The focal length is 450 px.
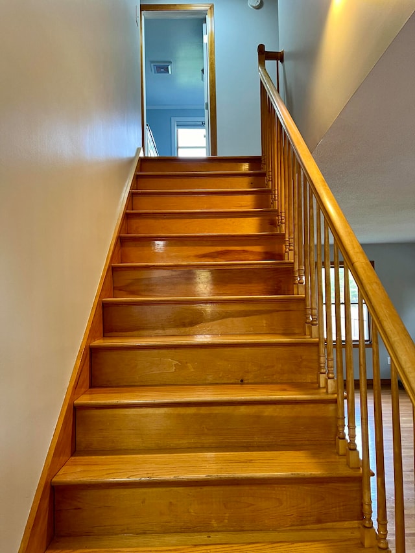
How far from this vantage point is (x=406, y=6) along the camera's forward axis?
4.38 ft

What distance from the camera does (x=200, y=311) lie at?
2.08 m

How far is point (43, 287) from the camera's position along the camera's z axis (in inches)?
53.5

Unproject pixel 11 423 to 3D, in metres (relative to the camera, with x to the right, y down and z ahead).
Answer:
(-0.50, 0.38, 1.14)

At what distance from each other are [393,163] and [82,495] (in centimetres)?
231

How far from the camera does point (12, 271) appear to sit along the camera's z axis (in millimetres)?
1146

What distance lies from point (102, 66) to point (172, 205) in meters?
0.99

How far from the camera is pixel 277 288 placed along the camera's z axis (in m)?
2.31

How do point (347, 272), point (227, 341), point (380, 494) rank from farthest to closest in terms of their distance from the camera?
point (227, 341), point (347, 272), point (380, 494)

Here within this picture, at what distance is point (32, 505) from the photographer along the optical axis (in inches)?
49.1

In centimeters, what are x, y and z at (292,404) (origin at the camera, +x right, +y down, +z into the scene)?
(31, 47, 163)

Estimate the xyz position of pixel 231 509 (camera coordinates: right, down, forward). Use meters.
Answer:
(0.08, 0.74, 1.41)

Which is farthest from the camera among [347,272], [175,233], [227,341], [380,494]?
[175,233]

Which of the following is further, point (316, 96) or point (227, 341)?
point (316, 96)

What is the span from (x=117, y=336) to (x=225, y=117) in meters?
3.51

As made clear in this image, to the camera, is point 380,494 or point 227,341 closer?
point 380,494

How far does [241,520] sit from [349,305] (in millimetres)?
772

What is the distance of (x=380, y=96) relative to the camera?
5.86ft

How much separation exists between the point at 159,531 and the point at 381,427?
2.46ft

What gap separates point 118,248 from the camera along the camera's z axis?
8.28 feet

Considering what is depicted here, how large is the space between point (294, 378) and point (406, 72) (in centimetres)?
122

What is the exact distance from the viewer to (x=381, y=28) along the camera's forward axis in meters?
1.53
